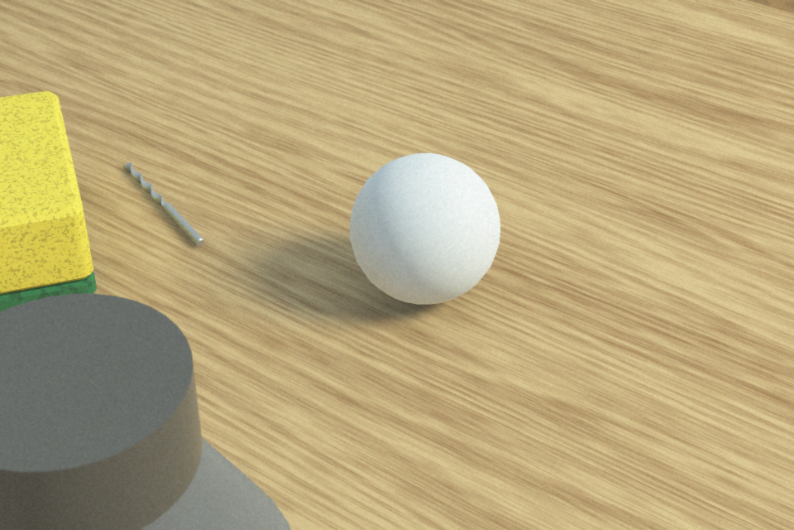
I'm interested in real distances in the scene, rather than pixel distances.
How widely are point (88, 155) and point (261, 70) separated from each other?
8.2cm

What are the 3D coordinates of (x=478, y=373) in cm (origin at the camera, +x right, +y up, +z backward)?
(2.2, -2.9, -32.7)

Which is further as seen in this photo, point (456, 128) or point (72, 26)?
point (72, 26)

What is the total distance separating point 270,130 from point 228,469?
0.278 metres

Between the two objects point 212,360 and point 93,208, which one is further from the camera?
point 93,208

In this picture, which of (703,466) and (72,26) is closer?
(703,466)

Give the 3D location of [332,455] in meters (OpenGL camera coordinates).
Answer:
(-0.016, -0.048, -0.301)

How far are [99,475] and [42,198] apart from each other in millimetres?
220

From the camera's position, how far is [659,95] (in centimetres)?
45.0

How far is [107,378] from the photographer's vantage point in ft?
0.452

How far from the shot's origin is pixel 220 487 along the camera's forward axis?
0.499ft

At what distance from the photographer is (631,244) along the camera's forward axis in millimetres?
375

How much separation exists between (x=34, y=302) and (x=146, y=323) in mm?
15

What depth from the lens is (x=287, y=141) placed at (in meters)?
0.420

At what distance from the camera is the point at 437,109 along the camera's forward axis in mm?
439

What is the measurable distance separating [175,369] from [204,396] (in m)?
0.182

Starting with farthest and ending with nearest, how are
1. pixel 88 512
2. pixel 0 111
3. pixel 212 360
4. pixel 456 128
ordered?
pixel 456 128, pixel 0 111, pixel 212 360, pixel 88 512

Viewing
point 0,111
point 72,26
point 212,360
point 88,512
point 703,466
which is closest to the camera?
point 88,512

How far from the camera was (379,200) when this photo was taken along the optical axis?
0.327 metres

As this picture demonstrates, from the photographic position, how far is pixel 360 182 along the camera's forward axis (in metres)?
0.400

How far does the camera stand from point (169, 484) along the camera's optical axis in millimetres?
138

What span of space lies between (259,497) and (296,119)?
0.281 metres

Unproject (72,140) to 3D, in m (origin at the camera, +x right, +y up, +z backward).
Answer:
(-0.113, 0.043, -0.419)
